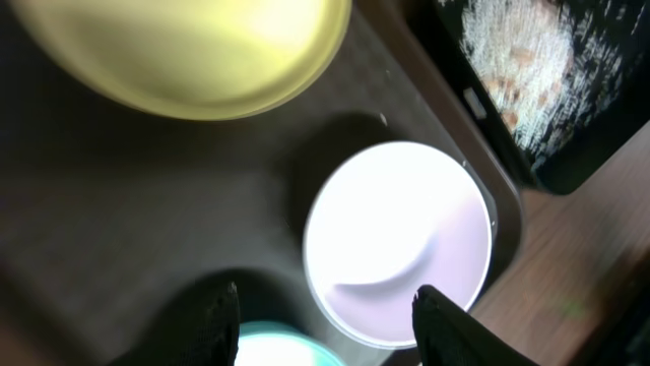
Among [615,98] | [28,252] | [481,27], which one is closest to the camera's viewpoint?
[28,252]

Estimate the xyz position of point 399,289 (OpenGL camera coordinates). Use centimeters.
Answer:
(5.1, -7.5, -23.4)

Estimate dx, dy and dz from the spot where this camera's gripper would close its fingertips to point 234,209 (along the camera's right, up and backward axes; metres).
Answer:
(-0.059, 0.017, -0.117)

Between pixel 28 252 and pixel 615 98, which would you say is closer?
pixel 28 252

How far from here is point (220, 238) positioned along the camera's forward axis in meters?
0.210

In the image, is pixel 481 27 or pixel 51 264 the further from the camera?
pixel 481 27

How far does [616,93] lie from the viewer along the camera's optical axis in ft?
0.990

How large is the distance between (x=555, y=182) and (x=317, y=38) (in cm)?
20.9

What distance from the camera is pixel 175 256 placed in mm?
203

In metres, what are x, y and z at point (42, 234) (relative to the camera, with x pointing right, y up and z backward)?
(-0.162, -0.029, -0.185)

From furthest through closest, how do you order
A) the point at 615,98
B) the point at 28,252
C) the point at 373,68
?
the point at 615,98, the point at 373,68, the point at 28,252

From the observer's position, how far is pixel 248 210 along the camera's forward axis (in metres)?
0.214

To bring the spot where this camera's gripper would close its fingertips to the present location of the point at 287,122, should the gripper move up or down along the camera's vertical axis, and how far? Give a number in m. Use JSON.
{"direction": "up", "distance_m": 0.075}

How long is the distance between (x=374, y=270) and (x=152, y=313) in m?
0.145

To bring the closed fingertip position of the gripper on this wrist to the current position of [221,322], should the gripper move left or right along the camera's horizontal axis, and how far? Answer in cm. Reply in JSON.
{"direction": "left", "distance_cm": 2.5}

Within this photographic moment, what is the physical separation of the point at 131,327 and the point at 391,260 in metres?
0.172

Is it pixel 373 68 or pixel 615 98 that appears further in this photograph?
pixel 615 98

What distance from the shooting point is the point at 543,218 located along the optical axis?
0.917ft

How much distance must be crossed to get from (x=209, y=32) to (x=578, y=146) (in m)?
0.307

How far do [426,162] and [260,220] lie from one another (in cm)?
11.2

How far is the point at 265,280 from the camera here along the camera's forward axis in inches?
8.54

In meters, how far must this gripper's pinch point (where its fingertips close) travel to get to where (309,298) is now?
0.137

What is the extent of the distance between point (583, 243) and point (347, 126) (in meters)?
0.241

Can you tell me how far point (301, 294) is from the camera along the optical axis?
22.3 centimetres

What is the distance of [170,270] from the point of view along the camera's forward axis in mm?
202

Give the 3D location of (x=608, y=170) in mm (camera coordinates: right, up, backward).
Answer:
(258, 12, -300)

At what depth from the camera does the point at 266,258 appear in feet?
0.713
